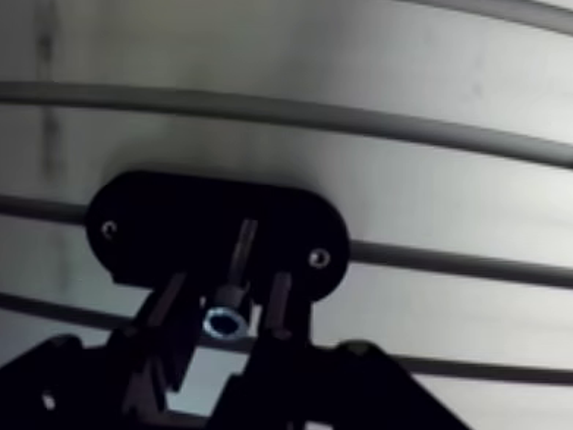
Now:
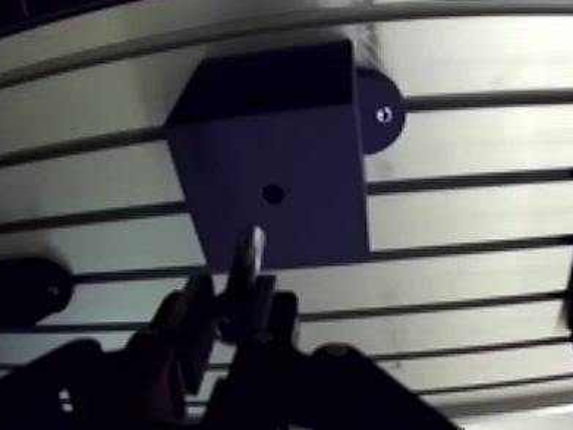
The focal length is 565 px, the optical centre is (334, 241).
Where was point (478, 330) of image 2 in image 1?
out of view
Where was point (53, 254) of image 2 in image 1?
[346, 192]
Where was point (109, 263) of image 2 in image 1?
[448, 234]
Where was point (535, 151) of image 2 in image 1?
out of view
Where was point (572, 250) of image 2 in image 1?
out of view
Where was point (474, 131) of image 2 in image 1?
out of view
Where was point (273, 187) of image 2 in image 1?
out of view
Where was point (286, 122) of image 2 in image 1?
out of view
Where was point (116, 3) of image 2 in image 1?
out of view
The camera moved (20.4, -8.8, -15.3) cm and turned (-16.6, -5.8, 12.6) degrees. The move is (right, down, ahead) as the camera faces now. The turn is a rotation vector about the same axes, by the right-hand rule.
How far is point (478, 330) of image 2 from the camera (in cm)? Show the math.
Same point in image 1: out of view, so can't triangulate
Depth ≈ 38.8 cm
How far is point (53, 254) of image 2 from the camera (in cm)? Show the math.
Same point in image 1: (346, 192)
Lens distortion: too large to triangulate
Depth ≈ 34.7 cm
